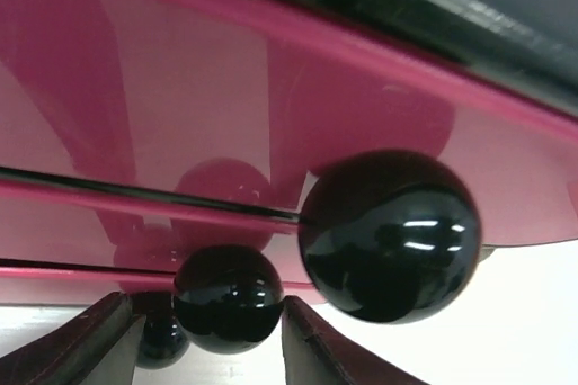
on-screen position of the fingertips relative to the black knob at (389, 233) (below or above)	Below.
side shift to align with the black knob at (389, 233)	3.2 centimeters right.
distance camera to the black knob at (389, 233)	7.7 centimeters.
